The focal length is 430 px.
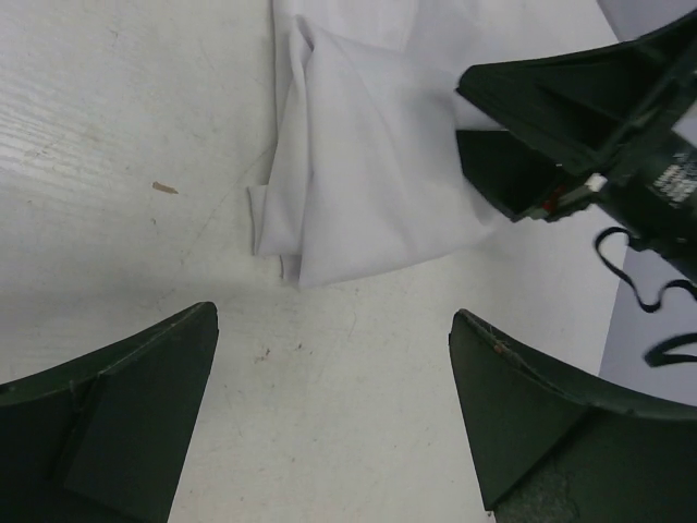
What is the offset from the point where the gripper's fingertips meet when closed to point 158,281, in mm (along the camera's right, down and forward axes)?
(-90, -9, 67)

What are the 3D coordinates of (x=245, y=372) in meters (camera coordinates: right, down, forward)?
(-0.060, 0.063, 0.256)

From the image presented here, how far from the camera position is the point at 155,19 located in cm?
19.9

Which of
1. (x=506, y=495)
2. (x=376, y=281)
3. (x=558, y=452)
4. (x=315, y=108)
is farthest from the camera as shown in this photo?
(x=376, y=281)

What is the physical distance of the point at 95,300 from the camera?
19.9 cm

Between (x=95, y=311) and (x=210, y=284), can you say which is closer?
(x=95, y=311)

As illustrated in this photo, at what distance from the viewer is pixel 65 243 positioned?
0.188 meters

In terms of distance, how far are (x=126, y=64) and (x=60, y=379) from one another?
0.166 meters

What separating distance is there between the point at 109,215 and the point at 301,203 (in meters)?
0.096

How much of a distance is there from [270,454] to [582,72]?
0.922ft

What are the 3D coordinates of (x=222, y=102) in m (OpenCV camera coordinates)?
(-0.065, -0.086, 0.225)

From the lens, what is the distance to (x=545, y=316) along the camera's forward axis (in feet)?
1.706

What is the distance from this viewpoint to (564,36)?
462mm

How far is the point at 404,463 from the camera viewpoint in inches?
14.70

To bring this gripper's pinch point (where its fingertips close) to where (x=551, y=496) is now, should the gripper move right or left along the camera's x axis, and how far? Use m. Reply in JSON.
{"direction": "right", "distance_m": 0.041}

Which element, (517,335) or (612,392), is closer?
(612,392)

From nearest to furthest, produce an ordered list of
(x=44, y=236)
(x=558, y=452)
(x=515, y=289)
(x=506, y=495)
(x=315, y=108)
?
(x=558, y=452) < (x=506, y=495) < (x=44, y=236) < (x=315, y=108) < (x=515, y=289)

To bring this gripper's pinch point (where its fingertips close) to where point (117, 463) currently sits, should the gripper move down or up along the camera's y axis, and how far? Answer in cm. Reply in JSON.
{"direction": "down", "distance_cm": 2.3}

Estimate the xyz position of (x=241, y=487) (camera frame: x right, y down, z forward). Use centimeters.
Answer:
(-6.5, 13.8, 26.5)

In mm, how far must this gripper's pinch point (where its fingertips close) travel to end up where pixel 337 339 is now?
155

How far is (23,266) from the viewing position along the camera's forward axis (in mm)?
179

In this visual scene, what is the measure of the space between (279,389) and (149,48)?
0.202m

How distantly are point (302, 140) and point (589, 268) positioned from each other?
1.712ft

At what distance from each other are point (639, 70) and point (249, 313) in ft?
0.776

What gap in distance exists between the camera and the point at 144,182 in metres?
0.206

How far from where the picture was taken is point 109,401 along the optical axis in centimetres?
8.4

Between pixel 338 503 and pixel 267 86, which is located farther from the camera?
pixel 338 503
